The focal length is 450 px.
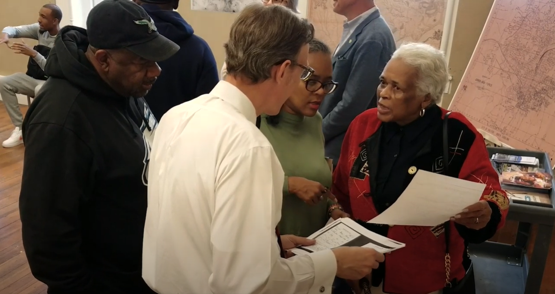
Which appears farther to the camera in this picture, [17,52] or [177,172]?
[17,52]

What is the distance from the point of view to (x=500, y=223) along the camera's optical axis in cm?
152

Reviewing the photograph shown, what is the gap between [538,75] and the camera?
292 centimetres

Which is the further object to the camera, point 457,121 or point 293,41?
point 457,121

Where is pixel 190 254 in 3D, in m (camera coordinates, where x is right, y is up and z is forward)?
(-0.18, -0.22, 0.93)

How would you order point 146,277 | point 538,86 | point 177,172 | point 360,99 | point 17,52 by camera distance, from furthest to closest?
point 17,52 → point 538,86 → point 360,99 → point 146,277 → point 177,172

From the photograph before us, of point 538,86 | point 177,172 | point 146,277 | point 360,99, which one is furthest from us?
point 538,86

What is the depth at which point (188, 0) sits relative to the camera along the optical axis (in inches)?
176

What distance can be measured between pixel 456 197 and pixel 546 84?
2.03 meters

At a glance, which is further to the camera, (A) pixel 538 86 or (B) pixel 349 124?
(A) pixel 538 86

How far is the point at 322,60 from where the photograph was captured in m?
1.55

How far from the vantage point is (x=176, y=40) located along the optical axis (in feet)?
6.40

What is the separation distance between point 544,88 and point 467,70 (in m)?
0.55

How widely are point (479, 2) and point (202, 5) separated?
2.53 m

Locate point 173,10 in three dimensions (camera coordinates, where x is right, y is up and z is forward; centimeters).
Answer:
(-50, 66, 217)

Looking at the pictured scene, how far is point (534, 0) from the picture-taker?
9.52 ft

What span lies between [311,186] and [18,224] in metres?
2.55

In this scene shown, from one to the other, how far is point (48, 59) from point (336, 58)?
136cm

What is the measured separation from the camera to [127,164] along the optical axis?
134cm

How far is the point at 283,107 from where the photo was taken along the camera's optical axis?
1.59 m

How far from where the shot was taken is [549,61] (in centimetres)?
286

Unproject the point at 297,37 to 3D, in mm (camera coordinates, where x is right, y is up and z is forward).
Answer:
(45, 247, 1006)

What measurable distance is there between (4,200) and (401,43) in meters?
3.33
